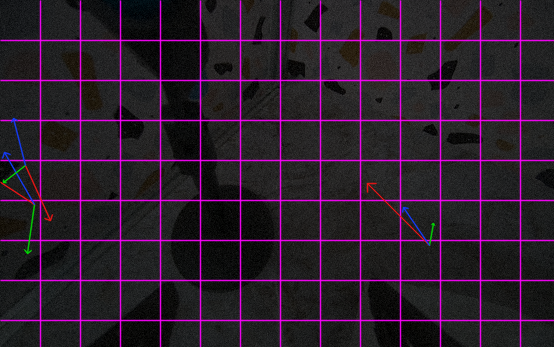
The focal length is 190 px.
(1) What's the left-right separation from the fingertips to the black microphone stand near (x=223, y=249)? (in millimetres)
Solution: left: 51 mm
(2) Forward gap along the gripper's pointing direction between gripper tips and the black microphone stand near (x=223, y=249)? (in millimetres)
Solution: about 91 mm
